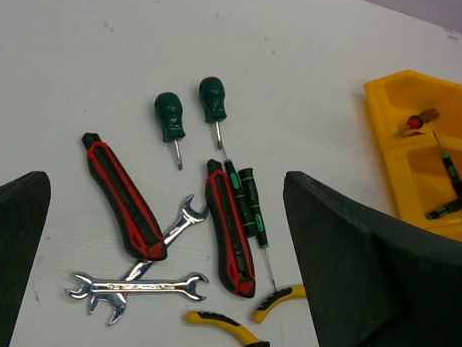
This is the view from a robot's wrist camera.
**Question:** Please report the distance between the fingertips and the screwdriver at (168, 105). (Unit: centimeters) Roughly is fine. Leave out the unit.
**Answer:** 32

**Question:** Please report the distance between the fingertips and the pliers at (259, 346). (Unit: centimeters) Roughly is fine. Leave out the unit.
**Answer:** 33

